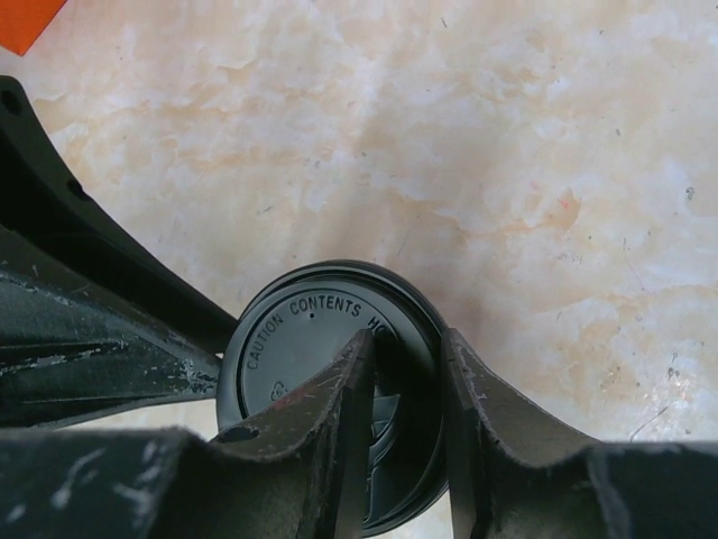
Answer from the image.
Operator: What is the forward (approach-axis) distance from the jaw tips to the black lid, in inches?
Robot: 0.5
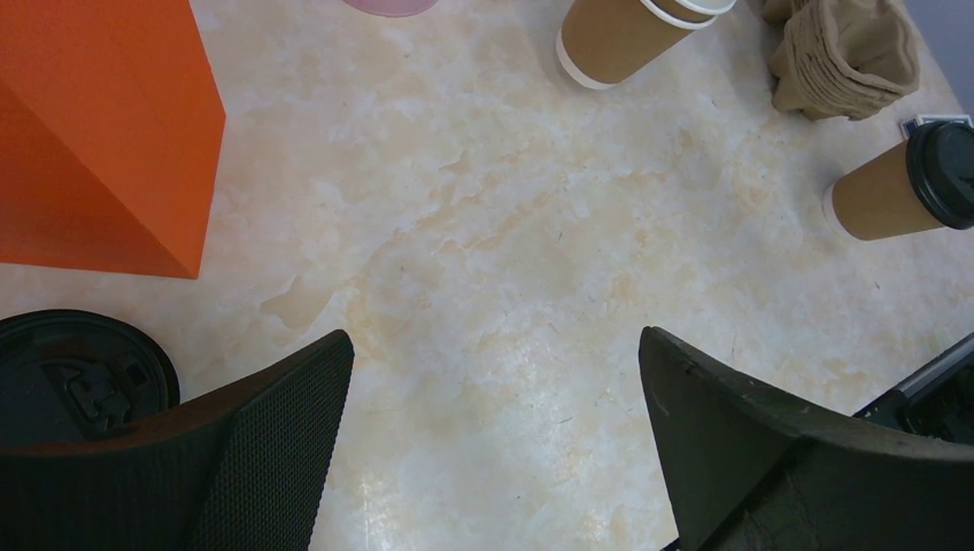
Operator: What is the forward (approach-axis) distance from the jaw tips to the cup near [904, 195], in inches?
Robot: 8.9
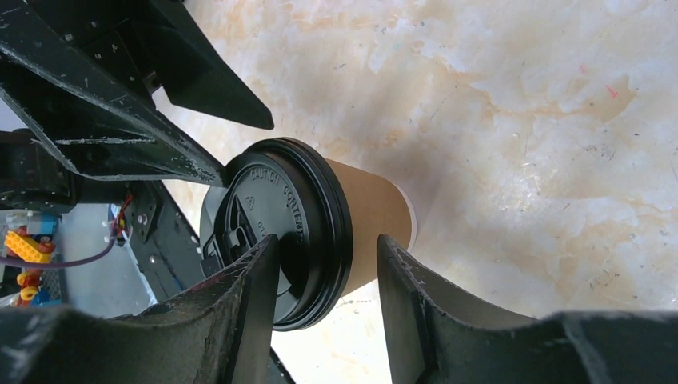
Operator: What is the forward (approach-axis) distance from the jaw tips to the black lid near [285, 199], in inches?
Robot: 0.3
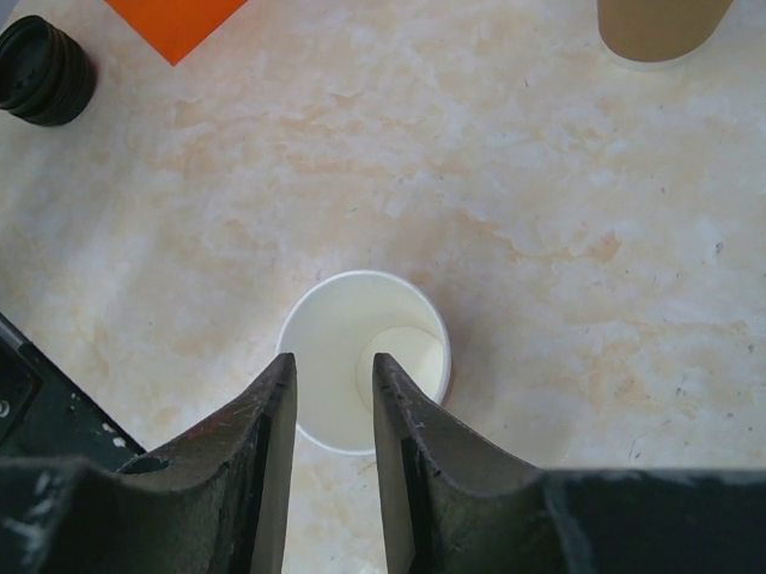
Operator: What is the forward (approach-axis) distance from the jaw tips to the cup near [364, 316], in inches?
Robot: 4.1
